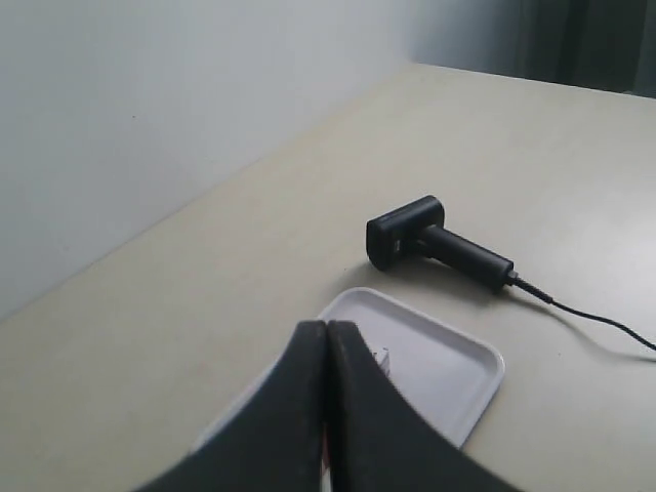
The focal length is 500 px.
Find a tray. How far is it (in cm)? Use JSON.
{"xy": [451, 374], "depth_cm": 48.6}
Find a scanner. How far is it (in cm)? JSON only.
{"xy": [431, 243], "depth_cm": 60.0}
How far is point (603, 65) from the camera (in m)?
1.478
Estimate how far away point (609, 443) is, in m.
0.415
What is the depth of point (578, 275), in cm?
56.2
